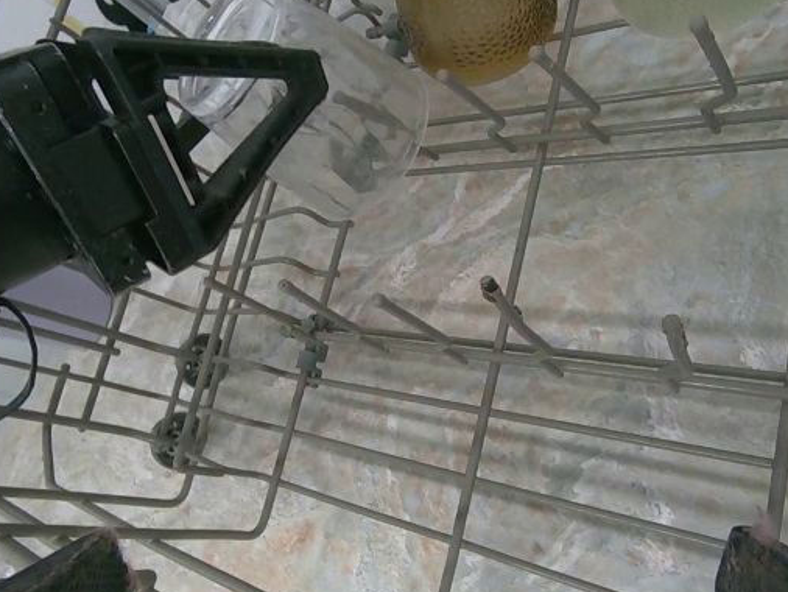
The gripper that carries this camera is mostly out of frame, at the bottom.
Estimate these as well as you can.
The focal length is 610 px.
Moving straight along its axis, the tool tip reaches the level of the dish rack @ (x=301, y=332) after 24 centimeters.
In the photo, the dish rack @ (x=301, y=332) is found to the left of the gripper.
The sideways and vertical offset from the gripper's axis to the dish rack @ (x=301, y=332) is 7 centimeters left and 7 centimeters down.
